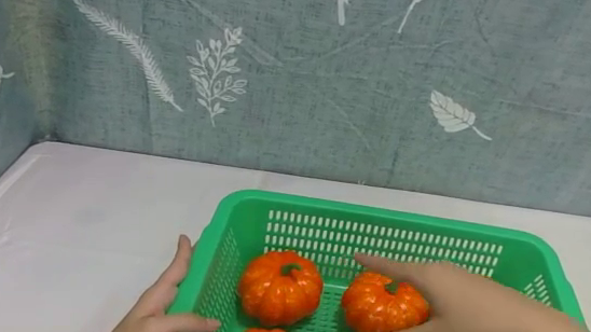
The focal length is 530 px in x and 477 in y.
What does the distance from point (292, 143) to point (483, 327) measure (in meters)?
0.413

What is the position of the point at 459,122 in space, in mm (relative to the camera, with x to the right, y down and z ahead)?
(211, -62, 666)

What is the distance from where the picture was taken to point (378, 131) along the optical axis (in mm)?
687

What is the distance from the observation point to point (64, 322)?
21.68 inches

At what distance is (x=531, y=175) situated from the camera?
708 mm

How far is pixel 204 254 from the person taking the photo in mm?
487

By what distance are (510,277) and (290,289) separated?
239mm

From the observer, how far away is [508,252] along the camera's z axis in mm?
549

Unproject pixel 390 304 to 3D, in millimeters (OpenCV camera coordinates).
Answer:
(93, 149, 518)

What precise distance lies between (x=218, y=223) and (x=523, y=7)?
1.352 ft

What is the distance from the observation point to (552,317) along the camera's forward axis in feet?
1.114

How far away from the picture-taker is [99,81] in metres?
0.671

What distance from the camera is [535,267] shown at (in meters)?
0.534

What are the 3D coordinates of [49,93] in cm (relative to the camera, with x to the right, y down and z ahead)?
(-31.7, -10.5, 71.4)

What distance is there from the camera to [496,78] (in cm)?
62.0
